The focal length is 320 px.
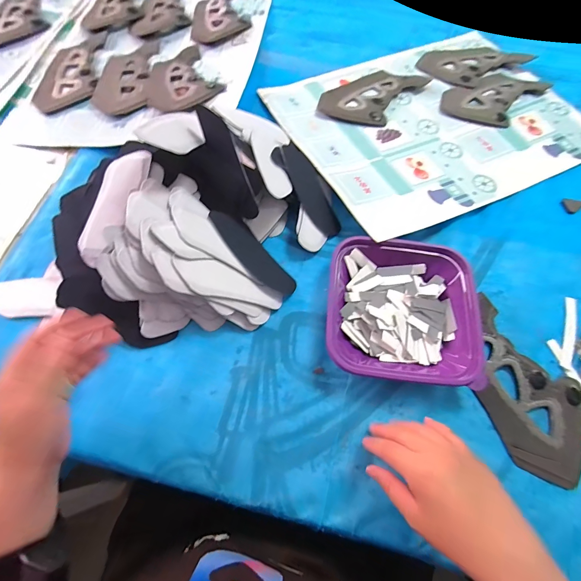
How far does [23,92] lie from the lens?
609mm

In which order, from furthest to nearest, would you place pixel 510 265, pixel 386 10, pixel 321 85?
1. pixel 386 10
2. pixel 321 85
3. pixel 510 265

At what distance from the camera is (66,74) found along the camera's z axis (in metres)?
0.627

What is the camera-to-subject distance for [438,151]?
54.8cm

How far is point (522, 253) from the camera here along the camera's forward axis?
18.46 inches

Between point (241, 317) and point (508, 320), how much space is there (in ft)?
1.158

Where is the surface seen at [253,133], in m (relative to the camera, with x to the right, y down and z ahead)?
(-0.055, -0.229, 0.468)

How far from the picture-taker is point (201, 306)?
0.384 meters

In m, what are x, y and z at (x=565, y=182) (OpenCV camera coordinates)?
(0.452, -0.178, 0.527)

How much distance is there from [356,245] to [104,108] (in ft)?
1.645

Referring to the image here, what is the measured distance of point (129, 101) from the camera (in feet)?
1.860

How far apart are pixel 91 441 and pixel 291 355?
0.780 ft

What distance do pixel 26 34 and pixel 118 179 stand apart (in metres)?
0.602

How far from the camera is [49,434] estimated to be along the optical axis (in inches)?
11.25

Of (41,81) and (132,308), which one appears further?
(41,81)

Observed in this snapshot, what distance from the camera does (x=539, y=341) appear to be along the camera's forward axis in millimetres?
420

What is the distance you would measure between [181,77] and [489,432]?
0.749 meters

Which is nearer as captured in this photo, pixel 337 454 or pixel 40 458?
pixel 40 458

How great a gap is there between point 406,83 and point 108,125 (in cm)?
54.8

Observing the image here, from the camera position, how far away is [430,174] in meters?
0.519

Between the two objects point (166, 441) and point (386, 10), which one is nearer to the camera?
point (166, 441)

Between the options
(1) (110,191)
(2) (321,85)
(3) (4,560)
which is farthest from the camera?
(2) (321,85)

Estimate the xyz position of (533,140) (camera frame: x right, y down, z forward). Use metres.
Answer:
(0.435, -0.268, 0.573)
